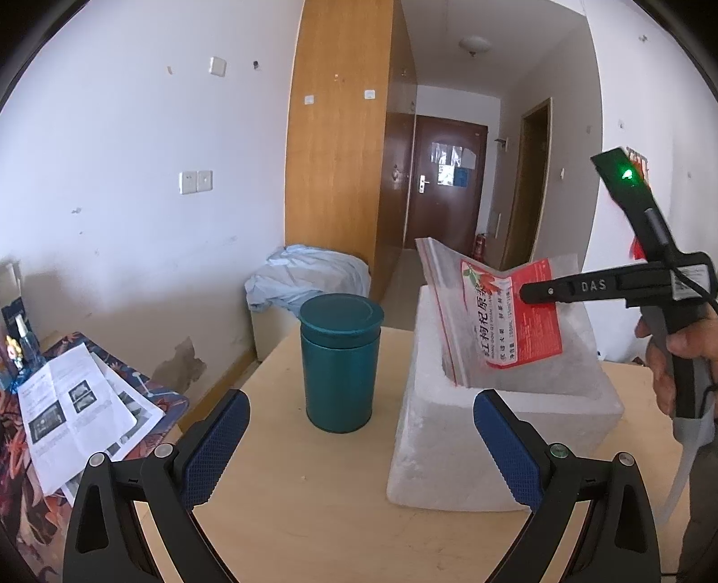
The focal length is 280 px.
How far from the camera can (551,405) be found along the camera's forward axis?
135 millimetres

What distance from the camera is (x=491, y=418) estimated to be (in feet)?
0.28

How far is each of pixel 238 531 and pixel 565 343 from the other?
34.4 centimetres

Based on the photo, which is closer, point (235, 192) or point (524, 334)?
point (524, 334)

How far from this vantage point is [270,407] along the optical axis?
323 millimetres

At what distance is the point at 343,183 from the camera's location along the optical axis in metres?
1.51

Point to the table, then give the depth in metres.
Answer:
(292, 529), 0.177 metres

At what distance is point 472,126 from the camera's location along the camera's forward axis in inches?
124.13

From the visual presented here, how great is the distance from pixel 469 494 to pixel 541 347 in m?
0.15

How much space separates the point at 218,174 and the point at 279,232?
25.67 inches

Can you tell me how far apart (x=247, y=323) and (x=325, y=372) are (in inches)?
50.98

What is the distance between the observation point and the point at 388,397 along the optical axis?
1.163 ft

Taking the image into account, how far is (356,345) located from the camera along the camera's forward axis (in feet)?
0.83

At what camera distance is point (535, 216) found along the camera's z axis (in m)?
2.39

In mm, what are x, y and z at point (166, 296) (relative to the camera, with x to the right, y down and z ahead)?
(-710, 7, 849)

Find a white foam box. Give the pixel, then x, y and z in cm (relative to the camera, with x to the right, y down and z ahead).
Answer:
(454, 449), at (6.5, 10.6, 15.8)

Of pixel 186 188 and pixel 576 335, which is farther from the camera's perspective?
pixel 186 188

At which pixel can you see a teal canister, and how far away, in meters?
(339, 362), 0.256 meters

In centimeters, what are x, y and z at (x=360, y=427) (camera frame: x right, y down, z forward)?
(0.2, 16.1, 30.4)

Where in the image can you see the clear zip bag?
[499, 314]

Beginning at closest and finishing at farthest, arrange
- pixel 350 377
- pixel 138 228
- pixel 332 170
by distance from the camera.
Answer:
pixel 350 377, pixel 138 228, pixel 332 170
